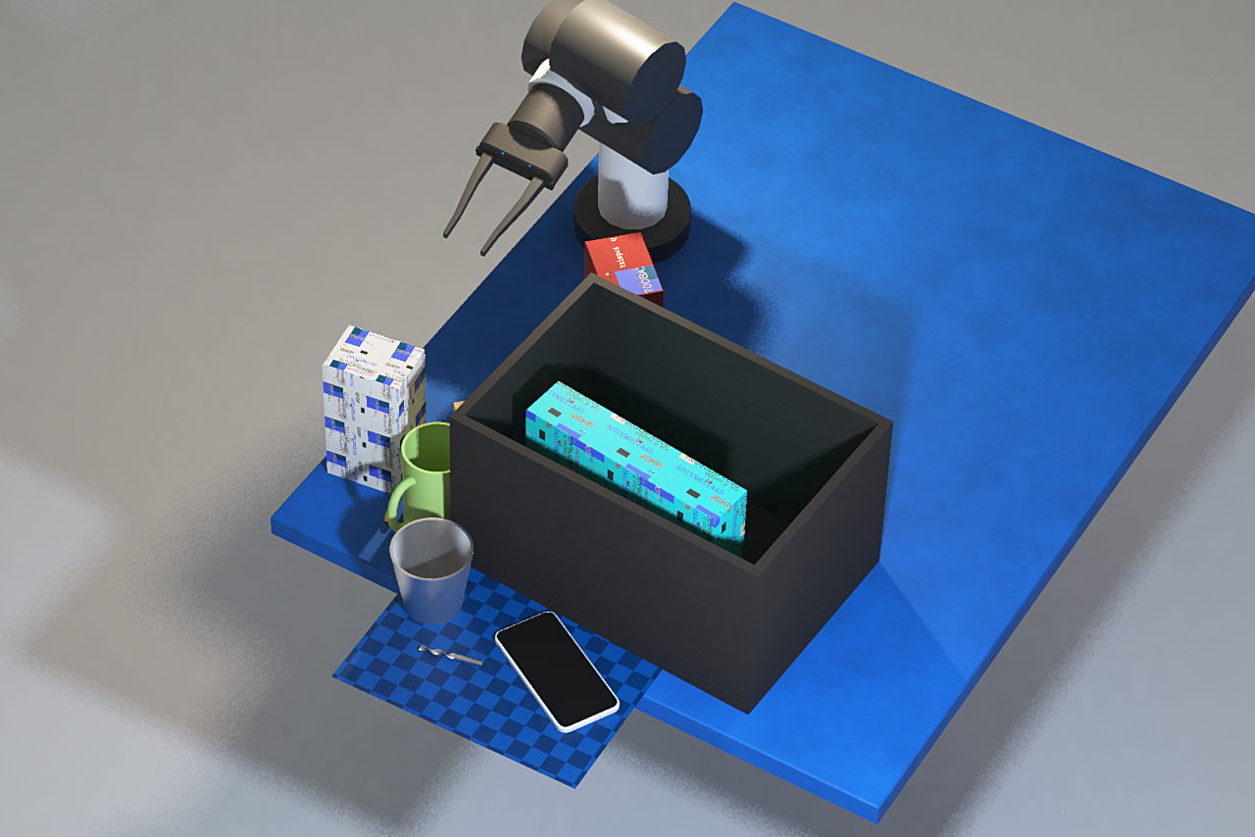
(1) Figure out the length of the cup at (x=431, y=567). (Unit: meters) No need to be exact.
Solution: 0.1
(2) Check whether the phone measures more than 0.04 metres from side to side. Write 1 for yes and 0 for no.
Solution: 1
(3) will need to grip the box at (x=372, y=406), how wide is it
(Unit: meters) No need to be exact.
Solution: 0.1
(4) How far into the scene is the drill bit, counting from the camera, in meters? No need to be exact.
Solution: 4.2
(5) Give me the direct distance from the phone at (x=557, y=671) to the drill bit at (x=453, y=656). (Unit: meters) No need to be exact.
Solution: 0.1
